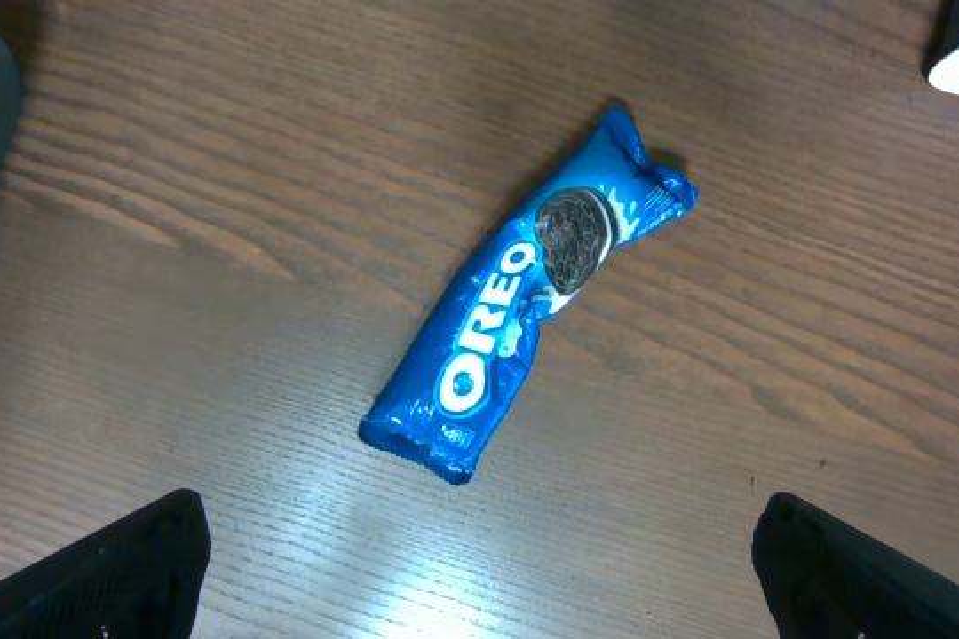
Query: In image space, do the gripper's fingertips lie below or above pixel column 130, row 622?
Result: Above
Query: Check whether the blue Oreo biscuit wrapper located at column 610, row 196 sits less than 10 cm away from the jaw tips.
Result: No
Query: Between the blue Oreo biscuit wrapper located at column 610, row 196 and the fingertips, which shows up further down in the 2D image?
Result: The fingertips
